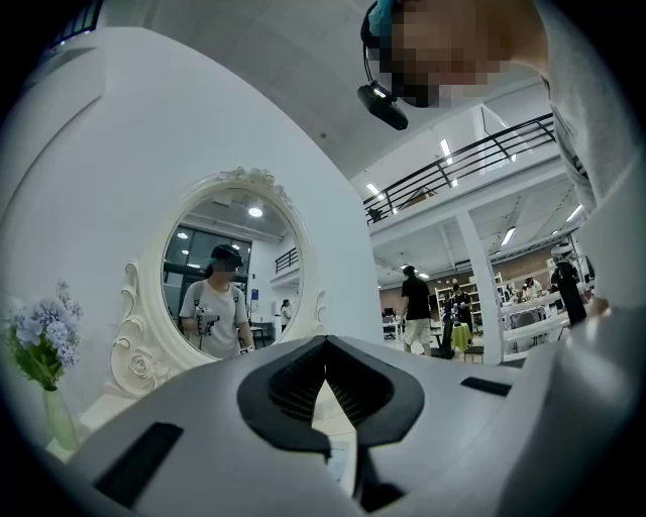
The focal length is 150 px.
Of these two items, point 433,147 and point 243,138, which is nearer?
point 243,138

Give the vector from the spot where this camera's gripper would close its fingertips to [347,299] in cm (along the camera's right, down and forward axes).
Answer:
(10.8, 14.7, 61.7)

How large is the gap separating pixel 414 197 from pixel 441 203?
2.221 ft

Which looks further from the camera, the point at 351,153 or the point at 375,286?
the point at 351,153

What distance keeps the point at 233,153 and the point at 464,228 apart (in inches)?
125.24

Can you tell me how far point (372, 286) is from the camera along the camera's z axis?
1.006 metres

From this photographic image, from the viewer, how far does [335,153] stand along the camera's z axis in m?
3.730

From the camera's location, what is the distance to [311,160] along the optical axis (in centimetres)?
86.6

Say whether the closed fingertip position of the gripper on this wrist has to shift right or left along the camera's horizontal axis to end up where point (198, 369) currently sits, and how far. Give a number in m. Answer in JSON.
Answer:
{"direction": "left", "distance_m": 0.068}

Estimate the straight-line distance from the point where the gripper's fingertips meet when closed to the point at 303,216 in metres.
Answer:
0.588

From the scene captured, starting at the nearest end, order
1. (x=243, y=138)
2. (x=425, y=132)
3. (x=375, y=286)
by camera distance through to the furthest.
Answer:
(x=243, y=138) < (x=375, y=286) < (x=425, y=132)

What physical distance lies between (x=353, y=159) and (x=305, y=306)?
447.5 centimetres

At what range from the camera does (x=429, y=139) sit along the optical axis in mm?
2884

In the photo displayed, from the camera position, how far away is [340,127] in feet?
10.305

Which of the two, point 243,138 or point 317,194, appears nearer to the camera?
point 243,138

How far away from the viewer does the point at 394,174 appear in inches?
150.30

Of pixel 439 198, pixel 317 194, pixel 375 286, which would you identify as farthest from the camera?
pixel 439 198

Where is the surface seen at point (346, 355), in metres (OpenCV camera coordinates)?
(0.013, 0.056, 0.079)

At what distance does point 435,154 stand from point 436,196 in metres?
2.221

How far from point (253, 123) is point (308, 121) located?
3710 millimetres

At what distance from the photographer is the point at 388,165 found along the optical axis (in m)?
3.653

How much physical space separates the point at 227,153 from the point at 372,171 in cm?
436.9

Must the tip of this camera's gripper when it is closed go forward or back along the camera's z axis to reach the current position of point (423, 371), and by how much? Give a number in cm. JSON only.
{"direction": "back", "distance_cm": 5.9}

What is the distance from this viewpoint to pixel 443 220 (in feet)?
7.362

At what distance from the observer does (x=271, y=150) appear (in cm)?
61.6

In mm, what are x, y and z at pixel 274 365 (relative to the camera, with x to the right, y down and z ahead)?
(-25, 53, 65)

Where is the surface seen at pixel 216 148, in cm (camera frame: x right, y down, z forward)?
(-39.8, -40.7, 42.0)
